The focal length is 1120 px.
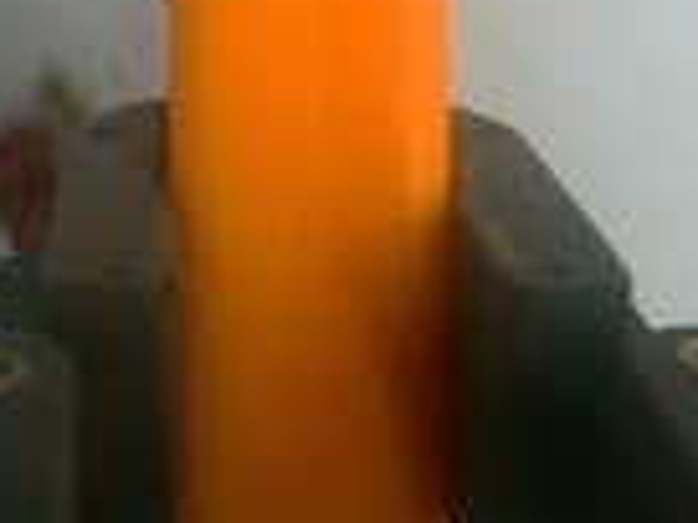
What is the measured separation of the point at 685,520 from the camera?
2.39 inches

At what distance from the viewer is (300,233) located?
0.073 metres

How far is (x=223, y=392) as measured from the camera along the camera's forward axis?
0.074 metres

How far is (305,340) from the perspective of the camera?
0.073 m

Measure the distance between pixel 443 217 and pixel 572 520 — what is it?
0.069 feet

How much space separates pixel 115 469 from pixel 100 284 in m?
0.012

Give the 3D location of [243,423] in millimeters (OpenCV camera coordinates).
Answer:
(-7, 11, 74)

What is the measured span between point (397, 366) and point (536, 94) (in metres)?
0.135

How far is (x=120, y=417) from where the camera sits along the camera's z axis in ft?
0.217

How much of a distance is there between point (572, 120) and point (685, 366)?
5.61 inches

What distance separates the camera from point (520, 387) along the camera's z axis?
7.0 centimetres

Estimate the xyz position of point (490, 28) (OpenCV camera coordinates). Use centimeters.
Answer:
(2.4, -4.1, 19.7)

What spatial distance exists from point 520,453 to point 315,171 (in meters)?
0.022

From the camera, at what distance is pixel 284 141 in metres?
0.072

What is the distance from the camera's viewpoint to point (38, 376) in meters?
0.062

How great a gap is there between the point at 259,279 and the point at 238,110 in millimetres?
11

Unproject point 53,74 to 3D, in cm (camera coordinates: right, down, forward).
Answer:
(-4.4, -2.8, 16.1)

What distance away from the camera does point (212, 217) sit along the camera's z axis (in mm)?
72
